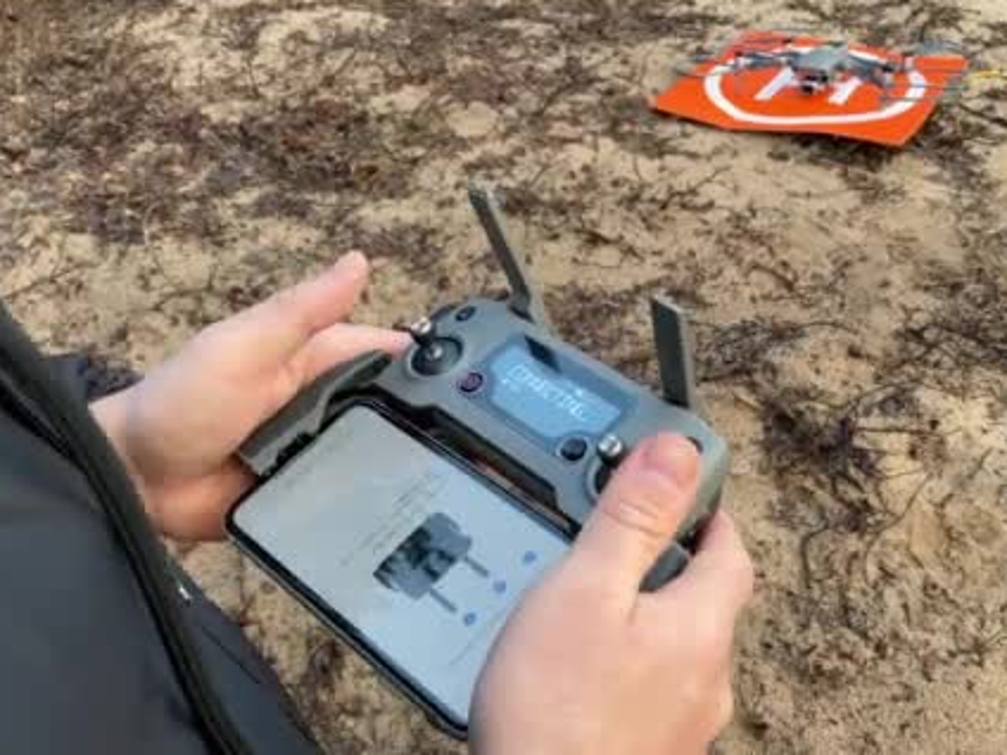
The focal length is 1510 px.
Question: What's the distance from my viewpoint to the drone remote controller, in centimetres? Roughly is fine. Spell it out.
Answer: fifty-two centimetres

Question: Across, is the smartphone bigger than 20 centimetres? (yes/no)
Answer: no

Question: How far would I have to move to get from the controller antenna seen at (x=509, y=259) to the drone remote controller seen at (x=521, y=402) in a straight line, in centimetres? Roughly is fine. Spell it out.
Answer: five centimetres

